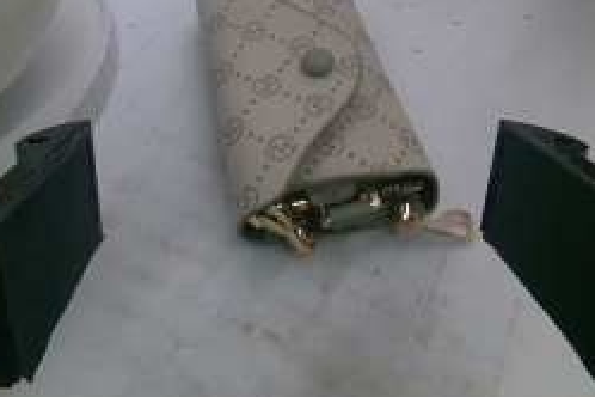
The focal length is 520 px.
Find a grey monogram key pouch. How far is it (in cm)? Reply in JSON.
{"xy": [328, 170], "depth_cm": 14.5}
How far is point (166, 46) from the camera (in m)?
0.212
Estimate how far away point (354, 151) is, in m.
0.148
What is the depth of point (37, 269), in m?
0.078
